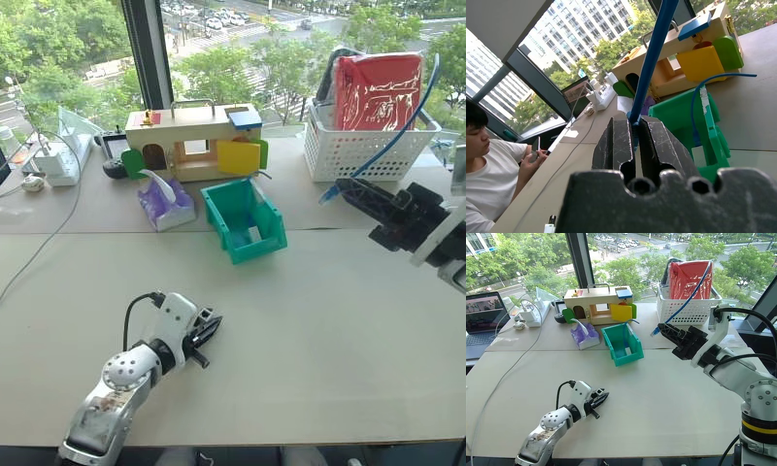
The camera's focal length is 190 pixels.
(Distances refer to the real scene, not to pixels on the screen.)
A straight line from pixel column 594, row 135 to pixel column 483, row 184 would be 59.4 cm long.
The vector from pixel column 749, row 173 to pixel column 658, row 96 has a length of 52.4 cm.
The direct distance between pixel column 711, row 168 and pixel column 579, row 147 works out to 52.5 cm.
